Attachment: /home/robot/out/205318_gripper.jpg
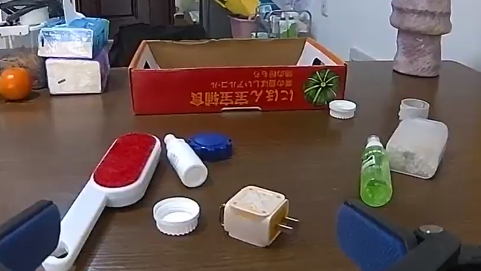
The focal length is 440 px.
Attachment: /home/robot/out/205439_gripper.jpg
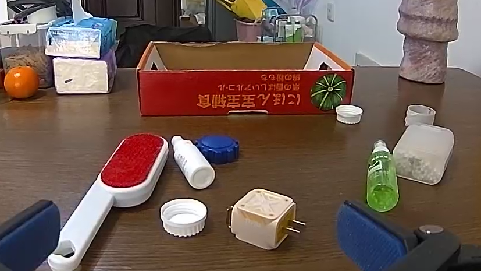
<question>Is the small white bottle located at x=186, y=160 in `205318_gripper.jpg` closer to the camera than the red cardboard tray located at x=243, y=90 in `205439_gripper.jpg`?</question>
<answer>yes</answer>
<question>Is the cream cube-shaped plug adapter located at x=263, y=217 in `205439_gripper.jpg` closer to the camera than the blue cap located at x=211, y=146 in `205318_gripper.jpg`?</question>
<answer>yes</answer>
